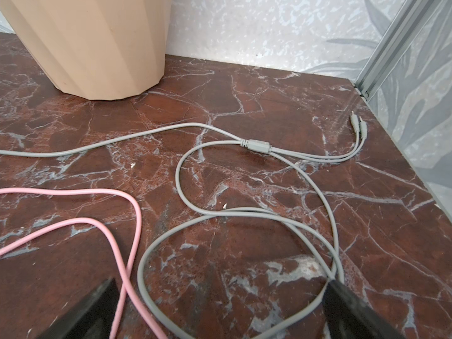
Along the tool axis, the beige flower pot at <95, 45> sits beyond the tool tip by 179 millimetres.
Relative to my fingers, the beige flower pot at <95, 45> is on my left.
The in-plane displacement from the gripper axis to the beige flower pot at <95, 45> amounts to 119 millimetres to the left and 96 millimetres up.
